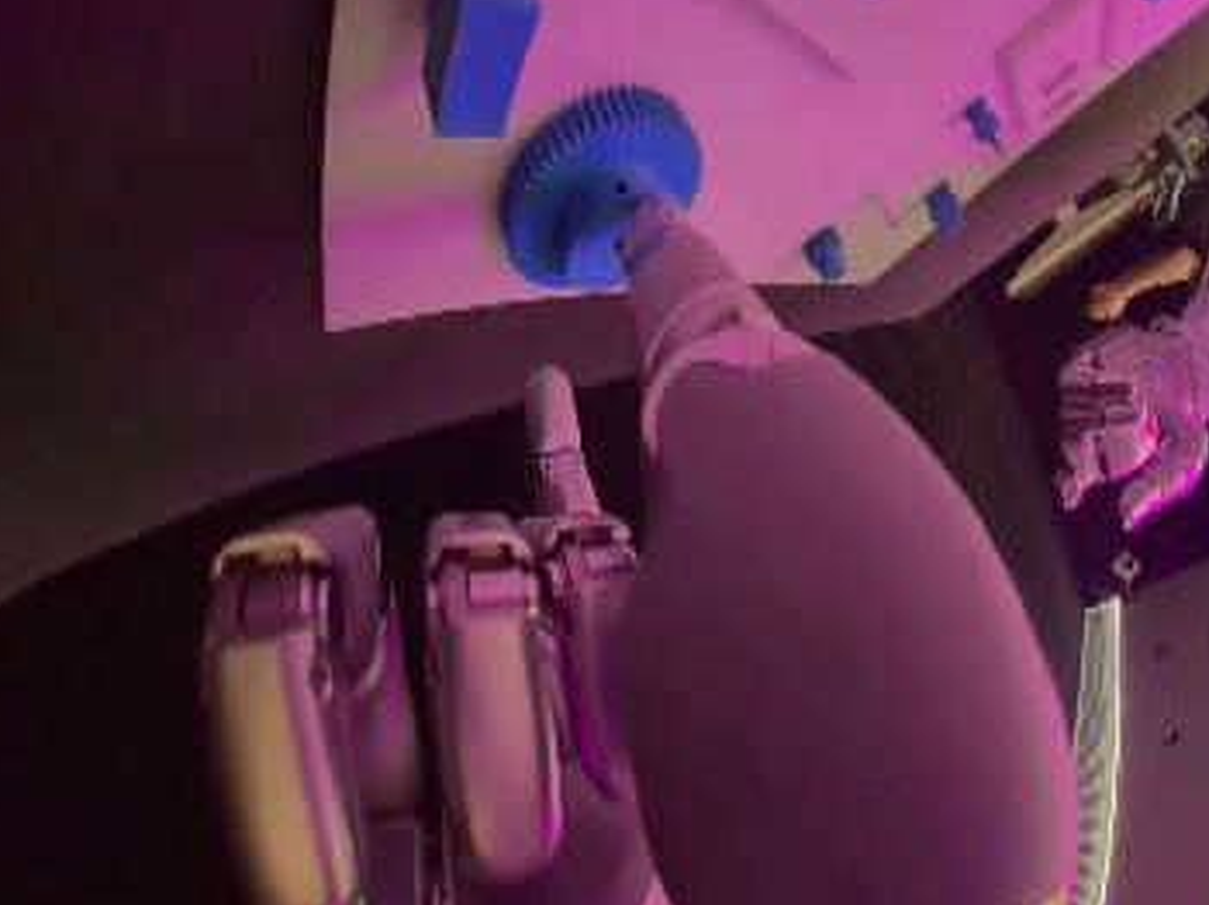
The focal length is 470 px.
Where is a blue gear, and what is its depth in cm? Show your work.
Pixel: (578, 184)
Edge pixels: (519, 270), (672, 101)
Size in pixels = sqrt((672 - 519)^2 + (270 - 101)^2) = 228 px
Physical size ≈ 5.9 cm
Distance = focal length * physical size / size in pixels = 470 * 5.9 / 228 = 12.2 cm
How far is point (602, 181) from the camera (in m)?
0.12
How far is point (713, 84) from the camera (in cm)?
11.5
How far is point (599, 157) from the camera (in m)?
0.11
